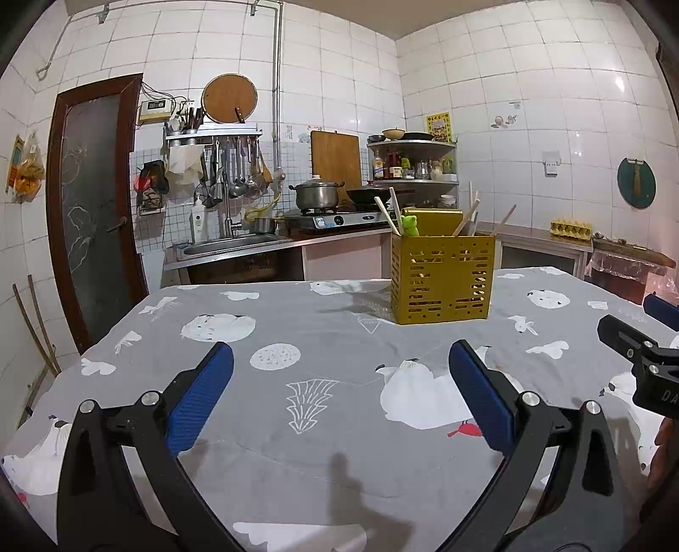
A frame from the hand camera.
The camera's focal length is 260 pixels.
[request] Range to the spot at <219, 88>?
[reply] around 1.21 m
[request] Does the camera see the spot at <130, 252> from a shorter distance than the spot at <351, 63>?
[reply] yes
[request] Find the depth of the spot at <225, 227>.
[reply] around 1.42 m
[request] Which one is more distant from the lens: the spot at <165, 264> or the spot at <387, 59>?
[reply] the spot at <387, 59>
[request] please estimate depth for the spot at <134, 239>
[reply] around 1.16 m
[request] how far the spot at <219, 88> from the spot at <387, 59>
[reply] around 1.73 m
